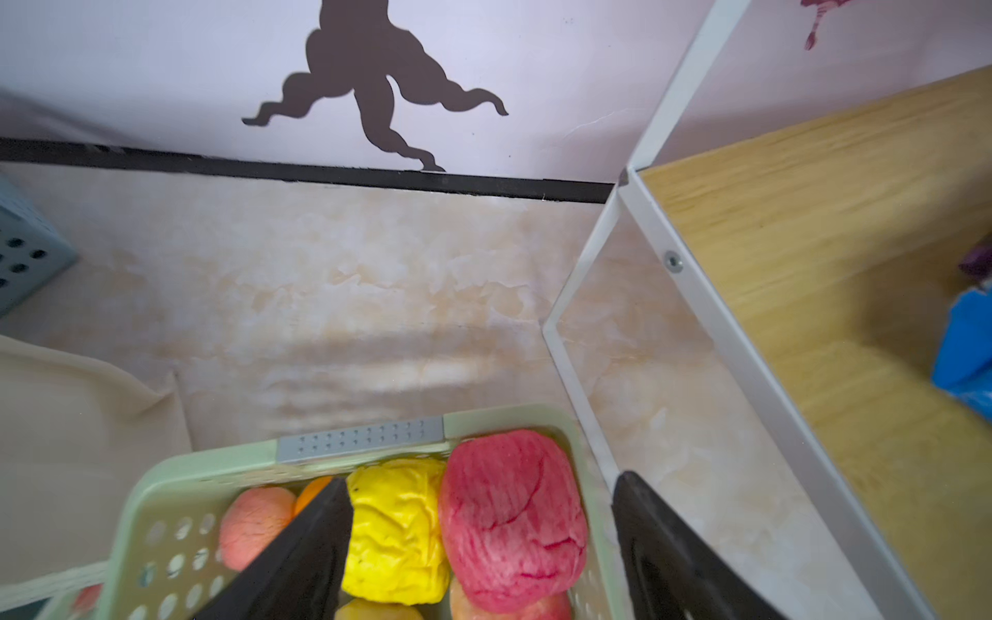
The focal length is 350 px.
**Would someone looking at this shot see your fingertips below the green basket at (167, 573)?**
No.

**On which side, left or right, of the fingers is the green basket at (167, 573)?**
Left, as far as I can tell.

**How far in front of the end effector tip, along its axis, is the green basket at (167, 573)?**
Around 3 cm forward.

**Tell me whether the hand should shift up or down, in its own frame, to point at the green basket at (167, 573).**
The gripper should go down.

